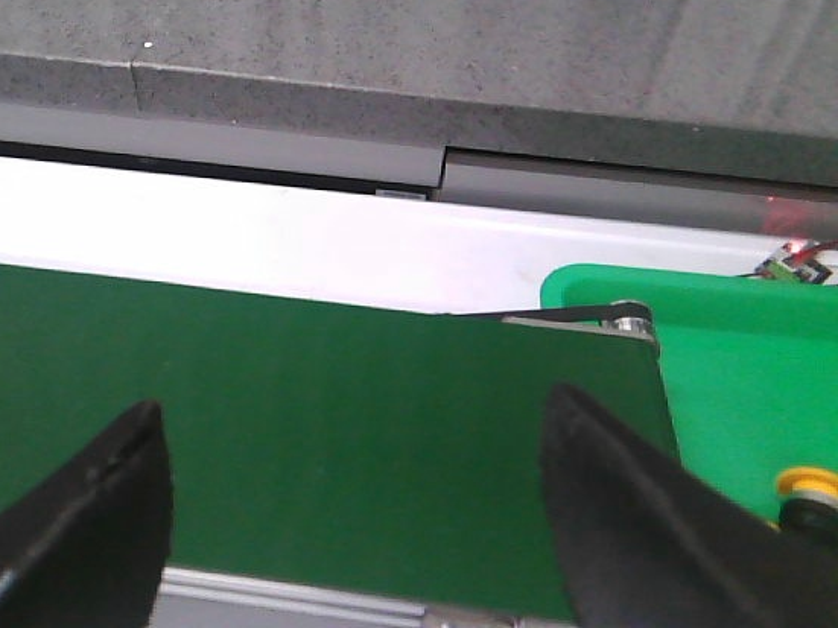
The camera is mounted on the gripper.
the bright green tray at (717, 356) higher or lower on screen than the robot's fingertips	Higher
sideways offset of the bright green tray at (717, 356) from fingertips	Right: 223 millimetres
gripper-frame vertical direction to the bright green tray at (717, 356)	Down
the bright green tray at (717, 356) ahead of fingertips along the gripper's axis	317 millimetres
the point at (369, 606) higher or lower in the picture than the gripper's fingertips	Lower
